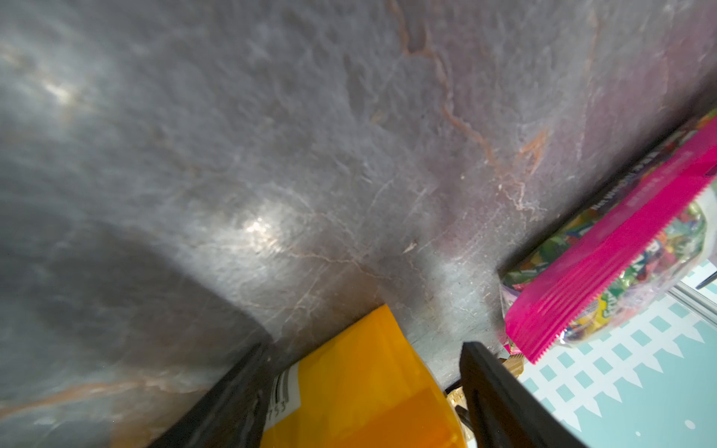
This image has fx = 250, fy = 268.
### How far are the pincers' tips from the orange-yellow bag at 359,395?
0.4 inches.

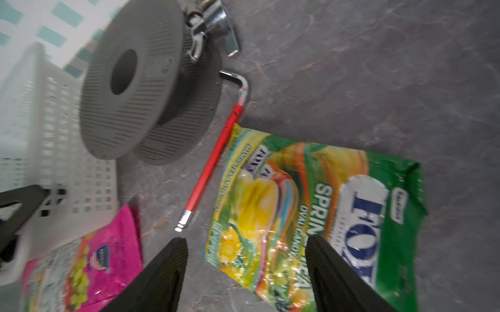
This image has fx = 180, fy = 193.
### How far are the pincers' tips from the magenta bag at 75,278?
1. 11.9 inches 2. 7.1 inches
1

